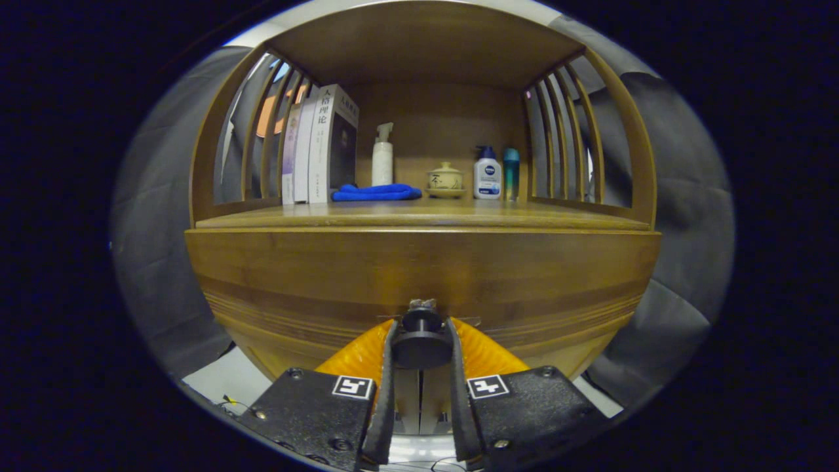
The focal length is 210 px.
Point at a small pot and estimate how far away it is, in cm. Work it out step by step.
Pixel: (444, 177)
Opposite edges: (428, 175), (462, 175)
Span in the image = 462 − 428 = 34 px
Real span ≈ 6.7 cm
Distance = focal length × real span ÷ span in the image = 210 × 6.7 ÷ 34 = 41.4 cm
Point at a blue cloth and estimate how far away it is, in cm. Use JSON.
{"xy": [397, 191], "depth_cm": 33.9}
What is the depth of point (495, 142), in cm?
43.8
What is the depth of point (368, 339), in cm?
10.9
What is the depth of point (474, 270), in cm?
14.0
